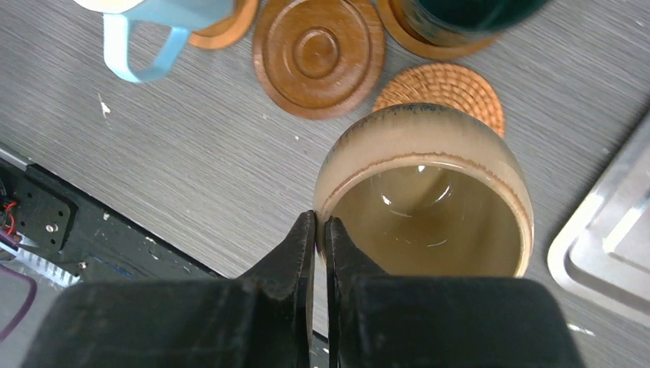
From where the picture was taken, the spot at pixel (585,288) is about 28.2 cm away.
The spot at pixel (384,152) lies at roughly 12.4 cm from the camera.
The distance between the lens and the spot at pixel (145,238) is 36.0 cm.
